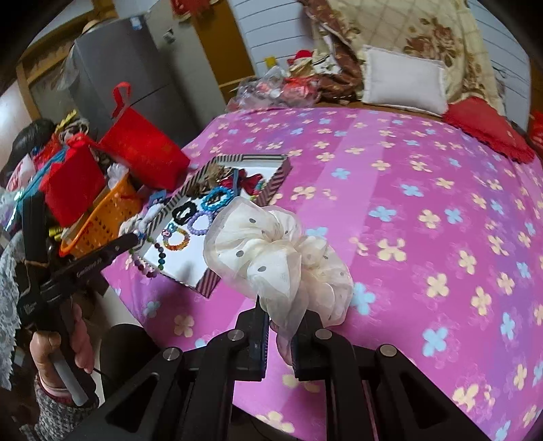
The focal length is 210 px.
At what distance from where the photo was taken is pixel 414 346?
6.97 inches

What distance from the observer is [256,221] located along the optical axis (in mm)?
136

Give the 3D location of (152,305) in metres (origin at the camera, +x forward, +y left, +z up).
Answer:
(0.312, 0.212, -0.114)

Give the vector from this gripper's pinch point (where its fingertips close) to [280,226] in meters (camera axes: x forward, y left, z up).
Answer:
(0.012, -0.004, 0.046)

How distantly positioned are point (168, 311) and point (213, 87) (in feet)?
5.223

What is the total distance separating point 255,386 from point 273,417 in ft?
0.149

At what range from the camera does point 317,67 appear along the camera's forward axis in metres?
0.743

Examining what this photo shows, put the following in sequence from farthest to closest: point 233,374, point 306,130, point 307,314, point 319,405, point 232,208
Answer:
point 306,130 > point 319,405 > point 232,208 > point 307,314 > point 233,374

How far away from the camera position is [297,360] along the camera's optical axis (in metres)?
0.070

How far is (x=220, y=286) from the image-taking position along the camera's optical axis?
30.3 centimetres

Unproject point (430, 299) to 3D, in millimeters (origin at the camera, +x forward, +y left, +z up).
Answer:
(203, -199, -74)

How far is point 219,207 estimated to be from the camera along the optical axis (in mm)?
415

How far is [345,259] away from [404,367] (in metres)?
0.229

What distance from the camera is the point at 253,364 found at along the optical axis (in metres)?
0.069

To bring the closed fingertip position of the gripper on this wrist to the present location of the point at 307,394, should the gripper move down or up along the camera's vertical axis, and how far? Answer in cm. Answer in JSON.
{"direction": "down", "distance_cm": 13.2}

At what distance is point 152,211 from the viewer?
1.449 feet

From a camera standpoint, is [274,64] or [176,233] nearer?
[176,233]

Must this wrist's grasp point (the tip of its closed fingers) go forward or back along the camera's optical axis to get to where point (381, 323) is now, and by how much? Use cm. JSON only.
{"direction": "forward", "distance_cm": 8.0}

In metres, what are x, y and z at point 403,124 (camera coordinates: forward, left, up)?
(0.479, -0.403, 0.360)

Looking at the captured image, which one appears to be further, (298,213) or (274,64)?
(274,64)

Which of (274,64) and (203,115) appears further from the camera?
(203,115)

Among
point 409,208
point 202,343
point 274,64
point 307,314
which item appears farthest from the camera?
point 274,64

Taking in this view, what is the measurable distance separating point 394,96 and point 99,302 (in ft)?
6.483

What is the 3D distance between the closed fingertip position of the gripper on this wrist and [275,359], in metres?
0.136

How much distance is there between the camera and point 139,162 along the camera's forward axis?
41.5cm

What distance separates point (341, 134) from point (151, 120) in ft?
3.901

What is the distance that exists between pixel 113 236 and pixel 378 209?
2.127 feet
